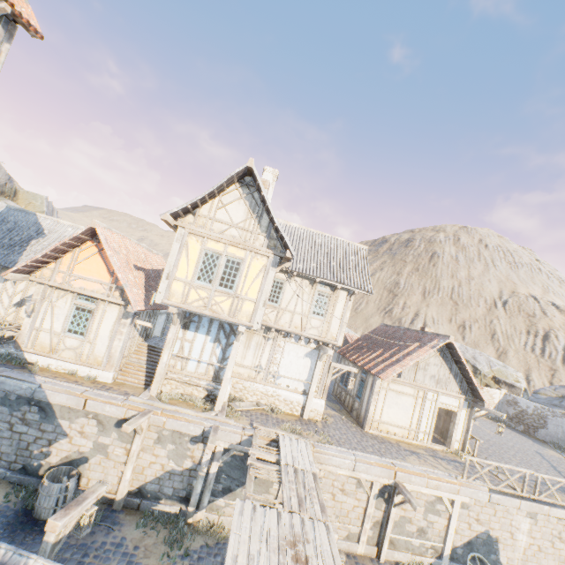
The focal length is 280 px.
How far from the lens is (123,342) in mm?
12359

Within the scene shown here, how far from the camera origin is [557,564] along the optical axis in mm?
12062

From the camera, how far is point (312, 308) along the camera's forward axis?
14578 millimetres

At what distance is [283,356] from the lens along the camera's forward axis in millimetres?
14844

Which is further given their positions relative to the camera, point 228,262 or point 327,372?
point 327,372

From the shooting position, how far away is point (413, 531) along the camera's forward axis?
1138 centimetres

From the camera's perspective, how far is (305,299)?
1456cm

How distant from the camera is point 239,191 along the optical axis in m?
11.3

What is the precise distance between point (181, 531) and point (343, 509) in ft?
19.9

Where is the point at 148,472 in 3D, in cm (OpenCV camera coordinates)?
(-488, 694, 1031)

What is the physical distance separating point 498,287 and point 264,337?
75.8 metres

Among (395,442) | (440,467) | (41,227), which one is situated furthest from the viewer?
(41,227)

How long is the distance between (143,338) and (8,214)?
10.5 metres

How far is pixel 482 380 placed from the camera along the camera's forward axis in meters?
31.8

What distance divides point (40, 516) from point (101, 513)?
1.69m

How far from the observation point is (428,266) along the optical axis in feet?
249

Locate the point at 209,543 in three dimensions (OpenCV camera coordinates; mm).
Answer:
(-2475, 8866, 9602)

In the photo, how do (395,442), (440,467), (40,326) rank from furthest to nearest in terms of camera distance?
1. (395,442)
2. (440,467)
3. (40,326)

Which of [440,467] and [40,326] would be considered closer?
[40,326]

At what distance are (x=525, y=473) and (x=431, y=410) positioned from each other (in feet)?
13.9

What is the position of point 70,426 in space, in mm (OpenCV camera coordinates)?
(-7580, 5153, 10086)

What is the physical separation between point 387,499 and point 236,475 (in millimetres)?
6144

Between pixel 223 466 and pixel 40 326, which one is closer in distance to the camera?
pixel 223 466
